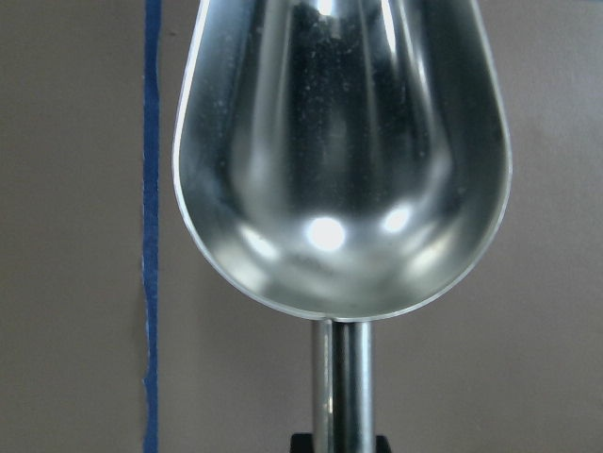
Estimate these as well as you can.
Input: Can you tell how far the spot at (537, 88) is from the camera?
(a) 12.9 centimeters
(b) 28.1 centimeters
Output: b
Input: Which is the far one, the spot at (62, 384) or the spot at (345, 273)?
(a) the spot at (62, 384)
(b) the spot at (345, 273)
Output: a
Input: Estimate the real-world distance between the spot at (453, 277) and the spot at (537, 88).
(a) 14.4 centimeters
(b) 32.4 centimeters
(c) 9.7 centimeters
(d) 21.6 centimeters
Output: d
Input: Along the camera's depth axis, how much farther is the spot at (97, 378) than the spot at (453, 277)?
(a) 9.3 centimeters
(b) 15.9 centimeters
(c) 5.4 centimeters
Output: b
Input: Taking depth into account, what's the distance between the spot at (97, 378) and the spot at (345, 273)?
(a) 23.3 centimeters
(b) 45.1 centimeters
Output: a
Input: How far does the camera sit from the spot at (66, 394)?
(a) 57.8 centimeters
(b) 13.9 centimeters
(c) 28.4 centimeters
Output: c
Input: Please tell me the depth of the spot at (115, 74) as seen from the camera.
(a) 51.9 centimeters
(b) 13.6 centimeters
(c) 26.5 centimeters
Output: c
